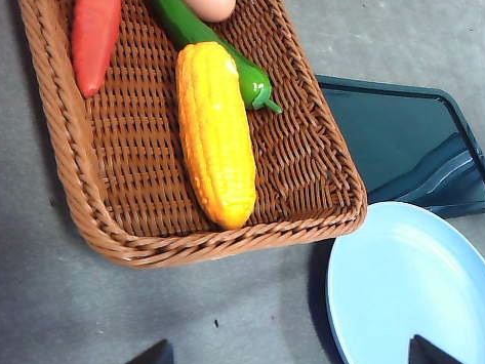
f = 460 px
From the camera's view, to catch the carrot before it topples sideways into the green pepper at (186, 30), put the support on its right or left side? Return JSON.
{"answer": "right"}
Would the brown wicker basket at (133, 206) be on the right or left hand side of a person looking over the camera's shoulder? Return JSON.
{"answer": "left"}
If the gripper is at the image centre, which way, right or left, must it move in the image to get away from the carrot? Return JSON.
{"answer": "right"}
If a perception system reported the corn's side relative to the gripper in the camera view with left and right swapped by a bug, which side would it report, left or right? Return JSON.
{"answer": "right"}
